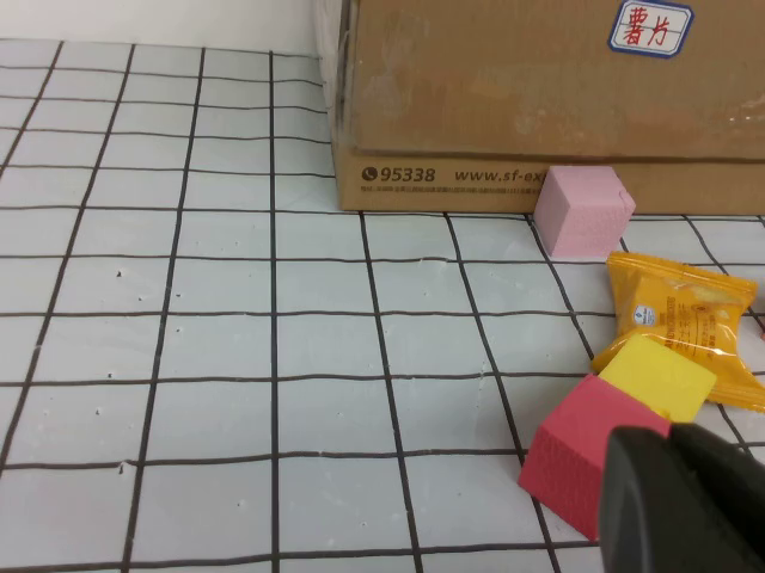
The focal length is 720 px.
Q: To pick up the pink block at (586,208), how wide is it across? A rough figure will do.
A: 2 inches
